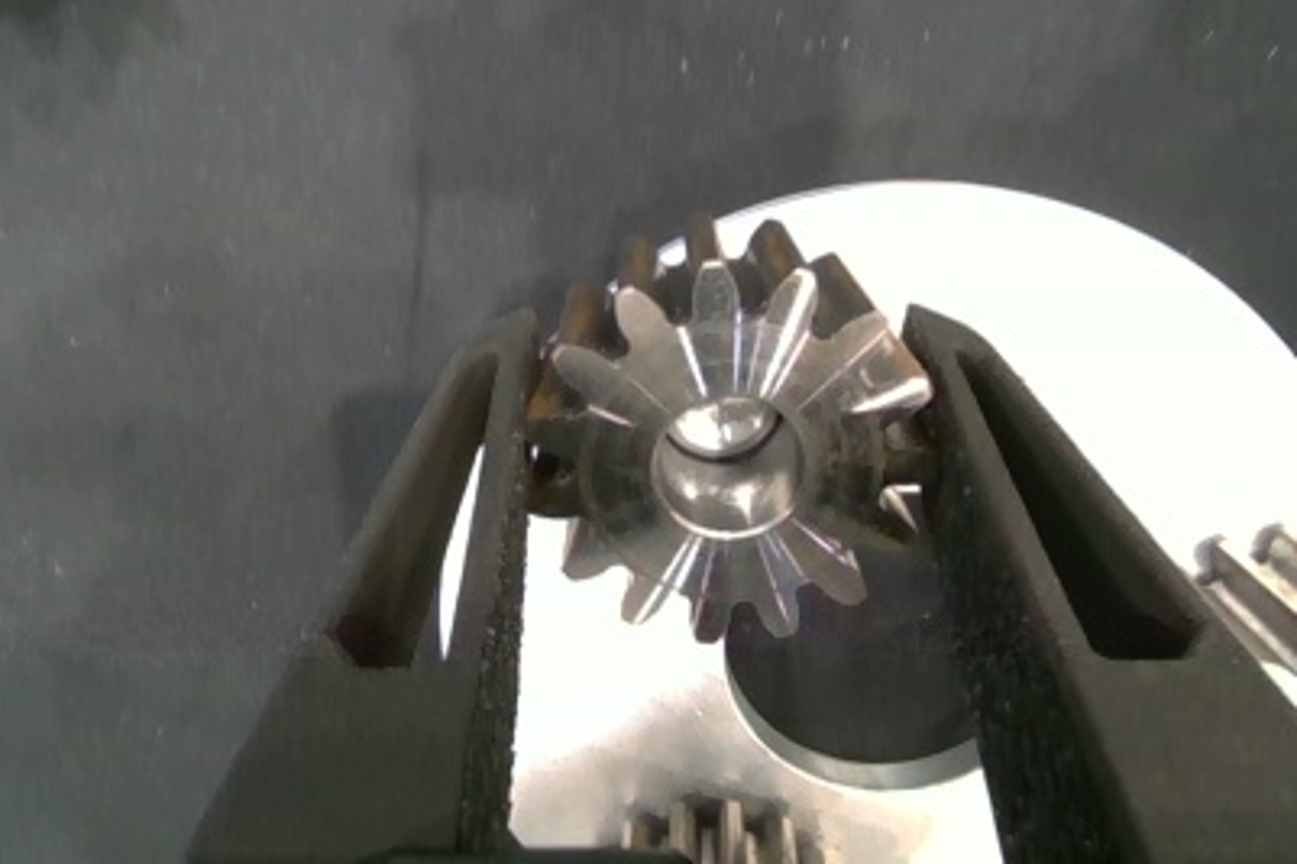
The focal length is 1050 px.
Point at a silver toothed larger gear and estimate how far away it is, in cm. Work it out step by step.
Location: (716, 441)
Endpoints: (700, 639), (757, 235)
Span in the image = sqrt((757 - 700)^2 + (639 - 235)^2) = 408 px
Real span ≈ 4.5 cm
Distance from the camera = focal length * real span / span in the image = 1050 * 4.5 / 408 = 11.6 cm
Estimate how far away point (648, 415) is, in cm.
10.6
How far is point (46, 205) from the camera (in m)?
0.15
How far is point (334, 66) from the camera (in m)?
0.15
